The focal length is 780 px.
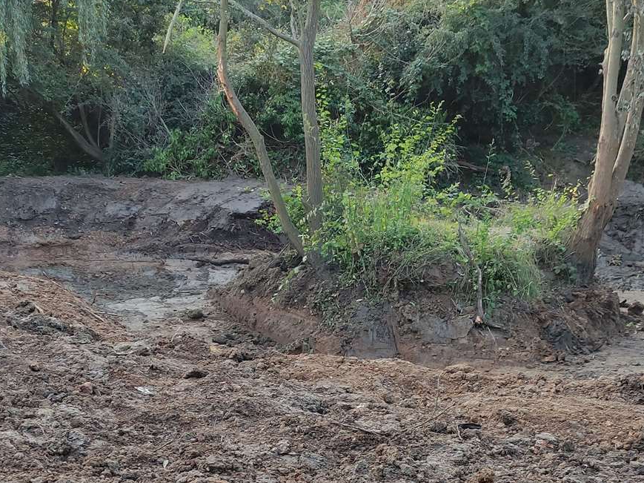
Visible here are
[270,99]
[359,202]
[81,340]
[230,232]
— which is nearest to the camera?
[81,340]

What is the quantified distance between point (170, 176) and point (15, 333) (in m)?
9.18

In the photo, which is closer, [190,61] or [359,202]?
[359,202]

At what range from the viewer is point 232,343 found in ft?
22.5

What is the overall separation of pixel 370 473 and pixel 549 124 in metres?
13.2

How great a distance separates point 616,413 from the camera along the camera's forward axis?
427cm

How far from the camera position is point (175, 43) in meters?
15.1

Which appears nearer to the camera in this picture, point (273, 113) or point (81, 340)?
point (81, 340)

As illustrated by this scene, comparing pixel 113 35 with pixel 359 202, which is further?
pixel 113 35

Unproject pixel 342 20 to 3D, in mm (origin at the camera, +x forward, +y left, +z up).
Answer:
(15296, -392, 4346)

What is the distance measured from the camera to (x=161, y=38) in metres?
14.8

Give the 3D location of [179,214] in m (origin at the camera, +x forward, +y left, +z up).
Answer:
(12.38, 2.26, 0.43)

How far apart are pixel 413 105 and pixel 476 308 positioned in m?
8.49

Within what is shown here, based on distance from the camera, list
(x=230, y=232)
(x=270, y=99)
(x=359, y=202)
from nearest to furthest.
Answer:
1. (x=359, y=202)
2. (x=230, y=232)
3. (x=270, y=99)

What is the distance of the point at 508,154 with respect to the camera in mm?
14897

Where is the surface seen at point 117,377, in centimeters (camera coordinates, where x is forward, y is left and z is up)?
(438, 115, -76)

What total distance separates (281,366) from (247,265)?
428 centimetres

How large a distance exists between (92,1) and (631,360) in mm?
9830

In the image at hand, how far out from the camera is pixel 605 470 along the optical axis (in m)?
3.48

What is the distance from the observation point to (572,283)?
7.54 m

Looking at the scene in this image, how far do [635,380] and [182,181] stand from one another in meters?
9.72

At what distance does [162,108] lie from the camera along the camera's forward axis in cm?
1478

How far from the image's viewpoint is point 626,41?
12.9 meters
